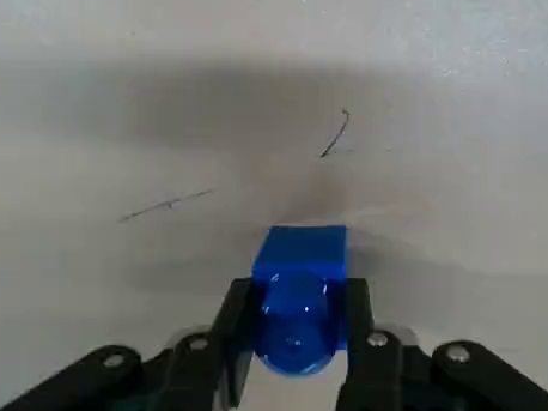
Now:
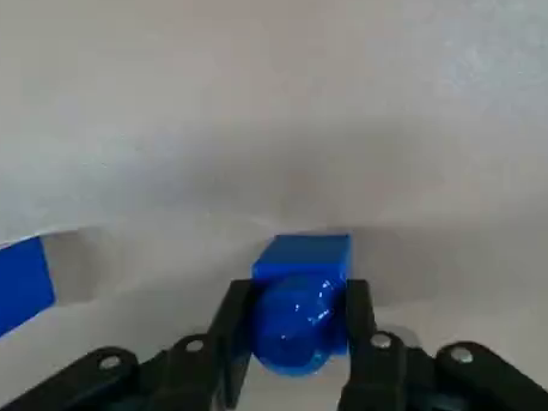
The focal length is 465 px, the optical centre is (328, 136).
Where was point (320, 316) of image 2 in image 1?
moved
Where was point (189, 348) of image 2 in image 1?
on the gripper
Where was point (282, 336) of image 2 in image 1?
moved
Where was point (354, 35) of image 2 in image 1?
out of view
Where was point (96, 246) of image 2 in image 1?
out of view
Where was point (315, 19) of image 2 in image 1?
out of view
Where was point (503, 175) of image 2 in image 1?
out of view
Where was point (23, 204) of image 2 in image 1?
out of view
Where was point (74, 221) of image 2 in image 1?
out of view
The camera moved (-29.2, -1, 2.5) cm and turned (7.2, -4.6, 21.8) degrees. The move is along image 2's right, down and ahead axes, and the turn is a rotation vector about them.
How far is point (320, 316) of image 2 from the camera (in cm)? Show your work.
In image 1: it moved, so can't triangulate
Depth ≈ 13.5 cm
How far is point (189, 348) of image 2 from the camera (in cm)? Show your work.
In image 1: it moves with the camera, so can't triangulate
Depth ≈ 10.6 cm
